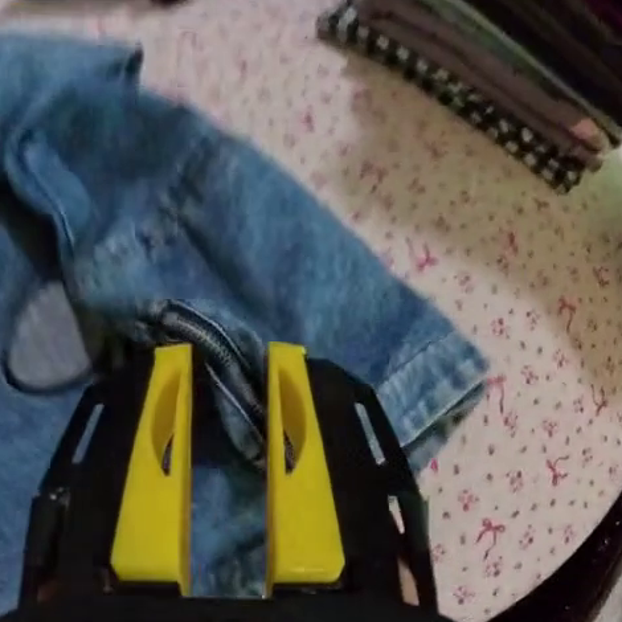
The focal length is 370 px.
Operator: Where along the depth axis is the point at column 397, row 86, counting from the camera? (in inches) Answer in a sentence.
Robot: The photo places the point at column 397, row 86 at a depth of 16.2 inches.
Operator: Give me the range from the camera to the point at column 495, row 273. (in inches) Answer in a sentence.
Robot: From the lens, the point at column 495, row 273 is about 13.4 inches away.
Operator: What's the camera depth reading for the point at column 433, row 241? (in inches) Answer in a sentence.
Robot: The estimated depth of the point at column 433, row 241 from the camera is 13.3 inches.
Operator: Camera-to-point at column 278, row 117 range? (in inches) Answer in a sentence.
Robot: The point at column 278, row 117 appears at a camera distance of 14.2 inches.
